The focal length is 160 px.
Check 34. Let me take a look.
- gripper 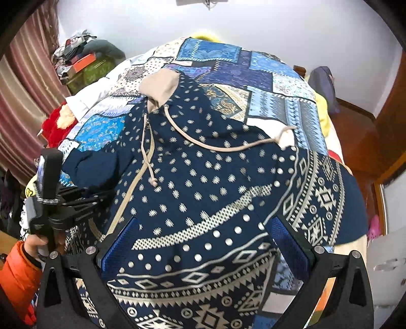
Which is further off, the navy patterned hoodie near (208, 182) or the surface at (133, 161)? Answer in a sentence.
Between the navy patterned hoodie near (208, 182) and the surface at (133, 161), the one lying at greater depth is the surface at (133, 161).

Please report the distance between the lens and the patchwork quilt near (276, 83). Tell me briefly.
The depth of the patchwork quilt near (276, 83) is 0.362 m.

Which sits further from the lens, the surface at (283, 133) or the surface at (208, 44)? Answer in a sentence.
Checking the surface at (208, 44) against the surface at (283, 133), the farther from the camera turns out to be the surface at (208, 44).

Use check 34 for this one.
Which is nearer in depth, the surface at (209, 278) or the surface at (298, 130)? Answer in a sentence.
For the surface at (209, 278) versus the surface at (298, 130), closer to the camera is the surface at (209, 278).

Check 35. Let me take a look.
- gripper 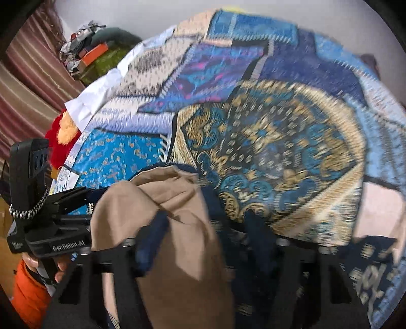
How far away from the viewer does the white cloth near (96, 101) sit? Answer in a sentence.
From the viewpoint of this photo, the white cloth near (96, 101) is 0.395 m away.

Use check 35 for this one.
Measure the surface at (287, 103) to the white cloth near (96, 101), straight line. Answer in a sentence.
The estimated distance from the white cloth near (96, 101) to the surface at (287, 103) is 0.546 m.

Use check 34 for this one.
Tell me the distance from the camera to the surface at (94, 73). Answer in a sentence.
The surface at (94, 73) appears at a camera distance of 1.018 m.

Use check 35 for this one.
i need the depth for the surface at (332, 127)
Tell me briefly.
The surface at (332, 127) is at a depth of 0.116 m.

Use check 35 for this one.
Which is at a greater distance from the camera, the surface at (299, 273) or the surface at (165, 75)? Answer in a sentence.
Measured from the camera, the farther of the surface at (299, 273) and the surface at (165, 75) is the surface at (165, 75).

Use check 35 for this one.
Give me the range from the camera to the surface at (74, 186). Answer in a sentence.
The z-distance from the camera to the surface at (74, 186) is 0.259 m.

